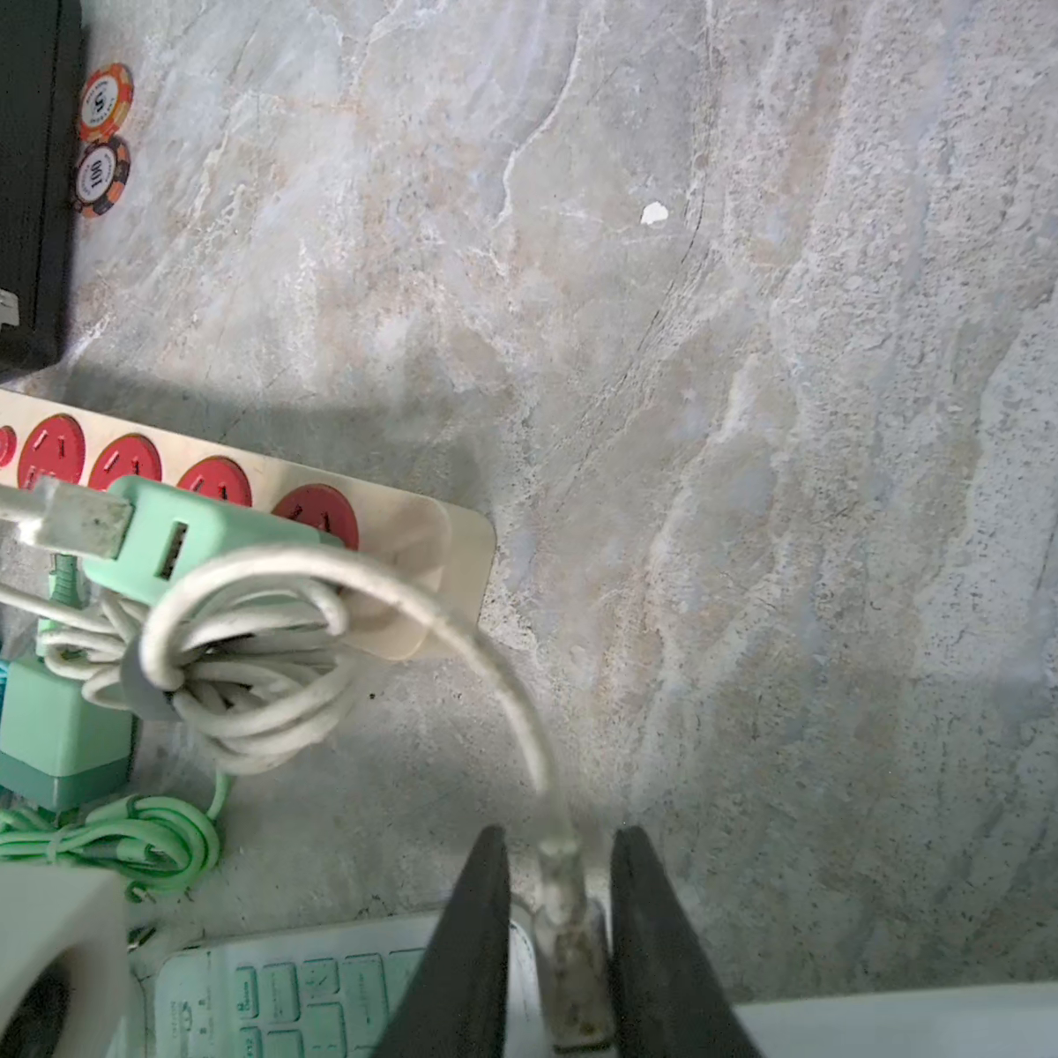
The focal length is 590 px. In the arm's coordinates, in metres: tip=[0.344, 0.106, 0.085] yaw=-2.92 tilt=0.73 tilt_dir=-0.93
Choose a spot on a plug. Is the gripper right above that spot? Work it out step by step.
Plug: at (569, 951)
Going straight down, the gripper lands at: (554, 861)
Error right in the image ~ 0.007 m
Error up in the image ~ -0.005 m
Image right, in the arm's axes = (cos(yaw), sin(yaw)) = (cos(-2.92), sin(-2.92)) = (-0.976, -0.220)
Image up, in the arm's axes = (-sin(yaw), cos(yaw)) = (0.220, -0.976)
Move = error right * image right + error up * image up = 0.007 * (-0.976, -0.220) + (-0.005) * (0.220, -0.976) = (-0.008, 0.003) m
Goal = tip + move = (0.344, 0.106) + (-0.008, 0.003) = (0.336, 0.109) m
Length of the move = sqrt((-0.008)**2 + 0.003**2) = 0.009 m
Lined up (within 0.02 m)? 0.009 < 0.02, so yes
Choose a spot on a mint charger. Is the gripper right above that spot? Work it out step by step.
Mint charger: at (183, 540)
Going straight down, the gripper lands at: (554, 861)
Error right in the image ~ -0.095 m
Error up in the image ~ 0.053 m
Image right, in the arm's axes = (cos(yaw), sin(yaw)) = (cos(-2.92), sin(-2.92)) = (-0.976, -0.220)
Image up, in the arm's axes = (-sin(yaw), cos(yaw)) = (0.220, -0.976)
Move = error right * image right + error up * image up = -0.095 * (-0.976, -0.220) + 0.053 * (0.220, -0.976) = (0.104, -0.031) m
Goal = tip + move = (0.344, 0.106) + (0.104, -0.031) = (0.448, 0.075) m
Length of the move = sqrt(0.104**2 + (-0.031)**2) = 0.109 m
Lined up (within 0.02 m)? 0.109 >= 0.02, so no
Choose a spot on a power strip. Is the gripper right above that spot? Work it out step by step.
Power strip: at (442, 547)
Going straight down, the gripper lands at: (554, 861)
Error right in the image ~ -0.055 m
Error up in the image ~ 0.057 m
Image right, in the arm's axes = (cos(yaw), sin(yaw)) = (cos(-2.92), sin(-2.92)) = (-0.976, -0.220)
Image up, in the arm's axes = (-sin(yaw), cos(yaw)) = (0.220, -0.976)
Move = error right * image right + error up * image up = -0.055 * (-0.976, -0.220) + 0.057 * (0.220, -0.976) = (0.066, -0.044) m
Goal = tip + move = (0.344, 0.106) + (0.066, -0.044) = (0.410, 0.062) m
Length of the move = sqrt(0.066**2 + (-0.044)**2) = 0.079 m
Lined up (within 0.02 m)? 0.079 >= 0.02, so no
